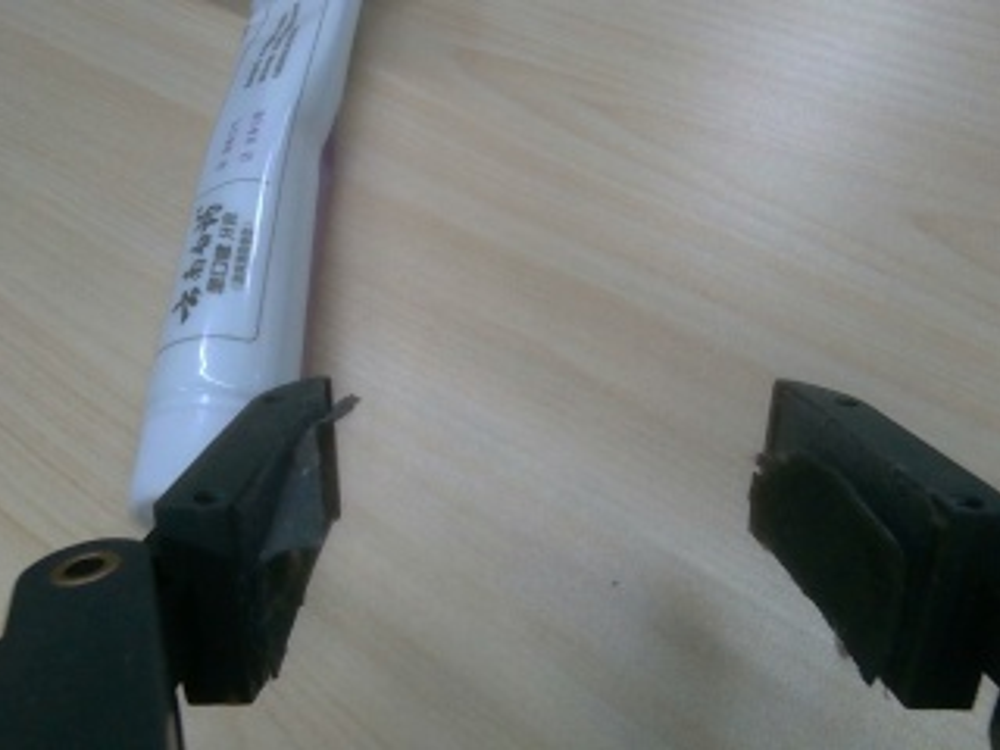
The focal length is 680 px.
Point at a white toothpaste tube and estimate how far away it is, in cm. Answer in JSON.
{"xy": [235, 310], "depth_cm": 13.8}
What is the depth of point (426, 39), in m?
0.230
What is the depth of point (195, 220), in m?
0.152
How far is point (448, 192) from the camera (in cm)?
19.2
